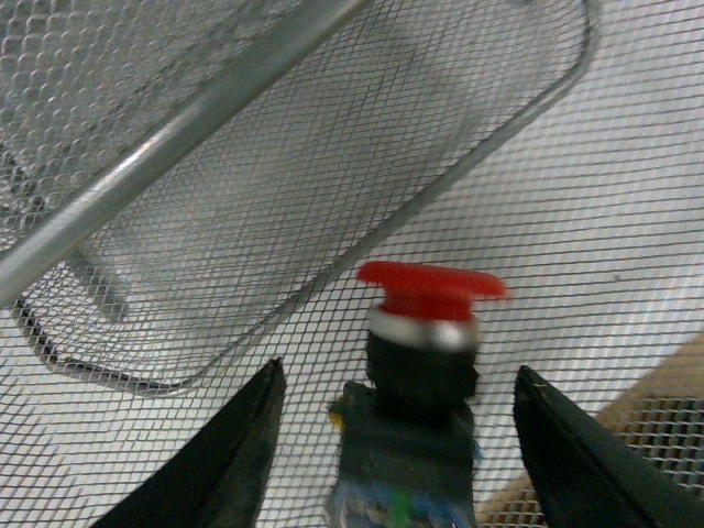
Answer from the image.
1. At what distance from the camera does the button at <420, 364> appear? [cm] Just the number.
10.2
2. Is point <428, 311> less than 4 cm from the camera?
No.
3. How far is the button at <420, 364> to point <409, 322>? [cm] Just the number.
1.0
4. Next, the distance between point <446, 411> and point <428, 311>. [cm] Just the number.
2.4
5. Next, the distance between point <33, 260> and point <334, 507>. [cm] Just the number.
9.4
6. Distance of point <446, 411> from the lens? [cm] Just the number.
10.2
